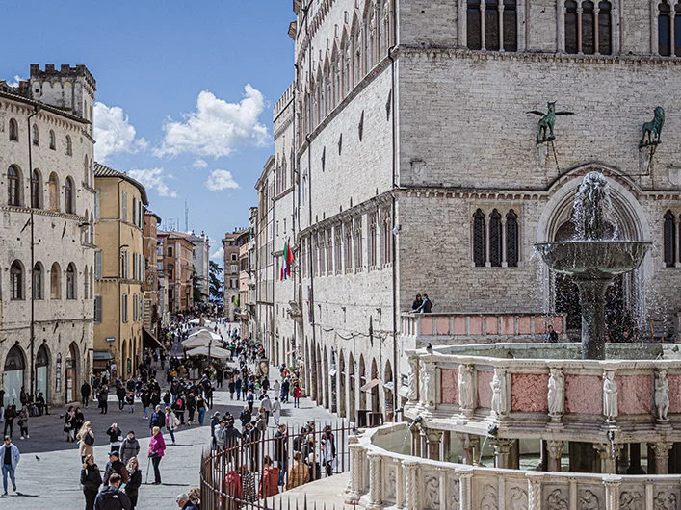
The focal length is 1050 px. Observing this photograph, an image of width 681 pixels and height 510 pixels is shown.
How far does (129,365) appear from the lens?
58.7 metres

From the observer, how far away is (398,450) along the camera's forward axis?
16743mm

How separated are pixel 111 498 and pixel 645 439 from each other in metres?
7.50

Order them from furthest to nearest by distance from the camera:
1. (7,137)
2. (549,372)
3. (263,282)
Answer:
1. (263,282)
2. (7,137)
3. (549,372)

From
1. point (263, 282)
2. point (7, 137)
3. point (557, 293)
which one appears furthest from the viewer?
point (263, 282)

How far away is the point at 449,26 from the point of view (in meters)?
30.4

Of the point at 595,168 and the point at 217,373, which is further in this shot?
the point at 217,373

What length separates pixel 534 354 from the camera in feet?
62.8

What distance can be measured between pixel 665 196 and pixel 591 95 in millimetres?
3749

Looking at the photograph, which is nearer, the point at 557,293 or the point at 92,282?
the point at 557,293

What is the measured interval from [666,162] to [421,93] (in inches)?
306

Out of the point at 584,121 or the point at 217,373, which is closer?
the point at 584,121

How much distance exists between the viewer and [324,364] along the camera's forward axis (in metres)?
44.1

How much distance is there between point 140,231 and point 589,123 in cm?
3846

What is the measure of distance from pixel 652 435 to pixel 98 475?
9455 millimetres

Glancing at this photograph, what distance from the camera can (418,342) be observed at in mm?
27519

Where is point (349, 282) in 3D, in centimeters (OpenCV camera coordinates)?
(31, 100, 3807)

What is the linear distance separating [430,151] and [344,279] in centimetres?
989

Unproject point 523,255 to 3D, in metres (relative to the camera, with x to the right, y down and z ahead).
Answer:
(5.34, 0.01, 30.67)

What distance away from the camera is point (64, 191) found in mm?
43807

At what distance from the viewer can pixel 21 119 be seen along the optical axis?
40.2 meters

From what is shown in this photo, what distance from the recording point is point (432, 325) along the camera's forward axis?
91.1 feet

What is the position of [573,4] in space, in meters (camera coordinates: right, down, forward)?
(6.94, -7.47, 31.31)
